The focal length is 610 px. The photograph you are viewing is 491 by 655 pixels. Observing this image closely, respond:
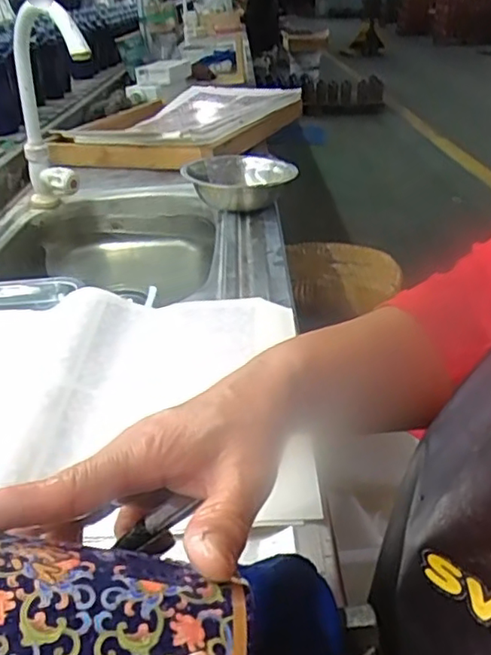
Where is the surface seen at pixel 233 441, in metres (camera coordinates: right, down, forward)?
(-0.005, 0.048, 0.258)

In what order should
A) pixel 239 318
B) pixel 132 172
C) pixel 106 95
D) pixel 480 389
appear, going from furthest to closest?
pixel 106 95 > pixel 132 172 > pixel 239 318 > pixel 480 389

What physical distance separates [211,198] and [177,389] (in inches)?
15.84

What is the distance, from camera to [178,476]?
9.96 inches

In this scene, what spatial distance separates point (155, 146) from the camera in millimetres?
1081

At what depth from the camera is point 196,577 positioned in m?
0.215

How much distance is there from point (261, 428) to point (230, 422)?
0.014 m

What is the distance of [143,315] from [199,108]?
999 millimetres

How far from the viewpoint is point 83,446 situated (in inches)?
17.39

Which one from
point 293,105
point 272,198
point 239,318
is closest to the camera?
point 239,318

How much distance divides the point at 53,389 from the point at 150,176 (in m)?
0.704

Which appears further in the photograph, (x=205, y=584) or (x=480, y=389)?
(x=480, y=389)

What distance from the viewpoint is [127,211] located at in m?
1.001

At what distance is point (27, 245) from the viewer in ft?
2.969

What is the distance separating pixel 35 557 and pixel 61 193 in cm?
82.9

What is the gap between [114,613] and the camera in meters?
0.193

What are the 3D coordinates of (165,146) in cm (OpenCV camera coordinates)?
(-14.3, -32.3, 107.5)

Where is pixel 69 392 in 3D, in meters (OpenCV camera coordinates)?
(-0.135, 0.050, 0.468)

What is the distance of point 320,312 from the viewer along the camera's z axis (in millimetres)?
1108

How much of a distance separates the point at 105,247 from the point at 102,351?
42.5 centimetres

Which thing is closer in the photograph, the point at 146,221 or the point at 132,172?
the point at 146,221

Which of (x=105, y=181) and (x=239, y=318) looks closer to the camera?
(x=239, y=318)

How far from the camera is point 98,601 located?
195 mm
